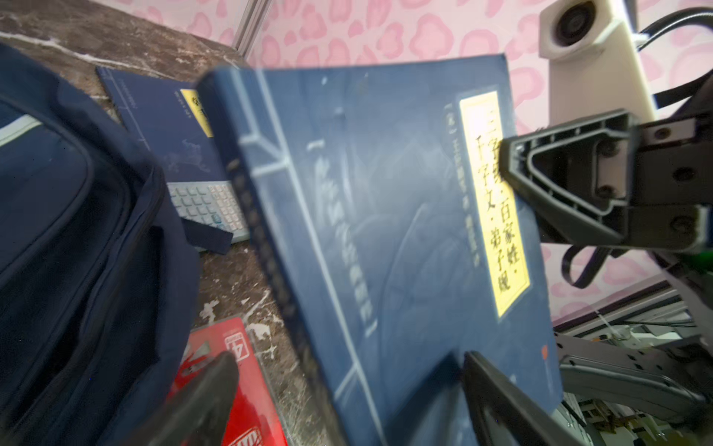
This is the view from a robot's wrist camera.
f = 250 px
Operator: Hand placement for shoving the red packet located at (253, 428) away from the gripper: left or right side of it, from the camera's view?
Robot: right
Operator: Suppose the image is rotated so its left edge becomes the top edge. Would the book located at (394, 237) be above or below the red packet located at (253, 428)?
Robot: below
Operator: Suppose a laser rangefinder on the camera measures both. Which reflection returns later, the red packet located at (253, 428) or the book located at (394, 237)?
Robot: the red packet
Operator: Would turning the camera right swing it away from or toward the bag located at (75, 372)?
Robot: away from
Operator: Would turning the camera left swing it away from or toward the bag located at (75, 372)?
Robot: toward
